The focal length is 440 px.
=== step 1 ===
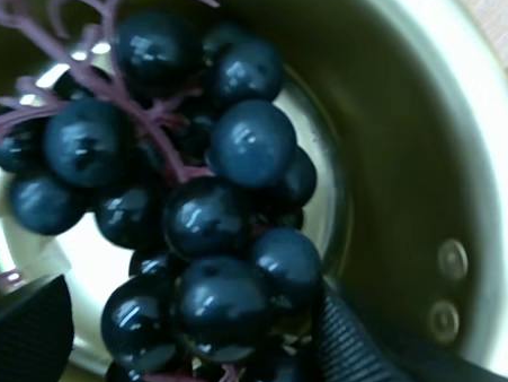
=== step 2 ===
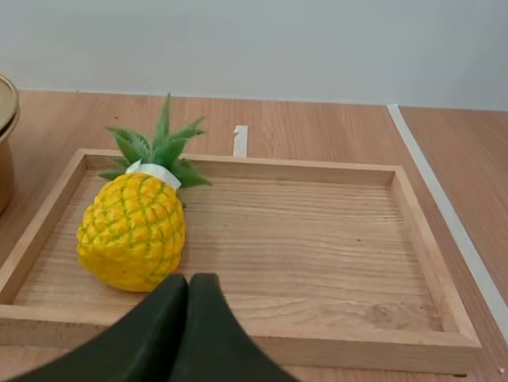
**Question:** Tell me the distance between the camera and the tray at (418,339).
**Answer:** About 22.7 centimetres from the camera.

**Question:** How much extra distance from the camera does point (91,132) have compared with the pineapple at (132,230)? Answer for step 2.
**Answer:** I'd say 18.4 centimetres.

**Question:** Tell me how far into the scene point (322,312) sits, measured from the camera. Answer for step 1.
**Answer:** Its depth is about 11.0 centimetres.

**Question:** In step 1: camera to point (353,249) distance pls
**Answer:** About 15.8 centimetres from the camera.

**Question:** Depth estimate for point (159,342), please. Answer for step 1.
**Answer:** It's roughly 10.3 centimetres from the lens.

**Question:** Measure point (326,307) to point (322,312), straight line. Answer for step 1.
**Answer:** Straight line: 0.4 centimetres.

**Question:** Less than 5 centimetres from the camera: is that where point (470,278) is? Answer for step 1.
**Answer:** no

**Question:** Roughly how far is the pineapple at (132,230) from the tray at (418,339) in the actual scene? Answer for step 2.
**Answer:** About 15.8 centimetres, straight-line.

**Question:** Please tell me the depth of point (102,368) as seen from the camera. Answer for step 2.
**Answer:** The camera is 6.4 centimetres from point (102,368).

